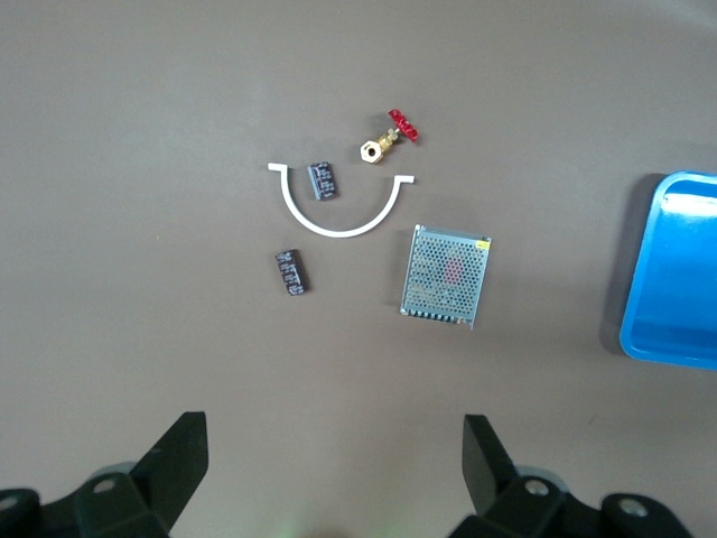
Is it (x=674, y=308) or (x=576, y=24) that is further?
(x=674, y=308)

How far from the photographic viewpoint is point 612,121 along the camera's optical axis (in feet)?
1.929

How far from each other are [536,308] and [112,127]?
657 mm

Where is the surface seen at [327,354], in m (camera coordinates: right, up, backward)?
(-0.051, -0.121, -0.651)

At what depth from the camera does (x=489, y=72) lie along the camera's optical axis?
58.1 cm

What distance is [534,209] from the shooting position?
61.0cm

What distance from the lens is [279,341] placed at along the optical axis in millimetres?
649

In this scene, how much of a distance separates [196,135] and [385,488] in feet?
1.977

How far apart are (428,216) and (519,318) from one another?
7.93 inches

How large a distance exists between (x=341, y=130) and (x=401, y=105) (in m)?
0.089

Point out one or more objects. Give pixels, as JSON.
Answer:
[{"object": "mesh box", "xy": [445, 275]}]

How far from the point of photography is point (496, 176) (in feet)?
1.979

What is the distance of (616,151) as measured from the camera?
1.949 feet

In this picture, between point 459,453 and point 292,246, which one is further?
point 459,453

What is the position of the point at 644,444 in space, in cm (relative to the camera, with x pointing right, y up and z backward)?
(43.6, -26.3, -66.4)

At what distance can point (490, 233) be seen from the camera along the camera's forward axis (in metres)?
0.617

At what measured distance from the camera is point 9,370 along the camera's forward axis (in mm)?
664
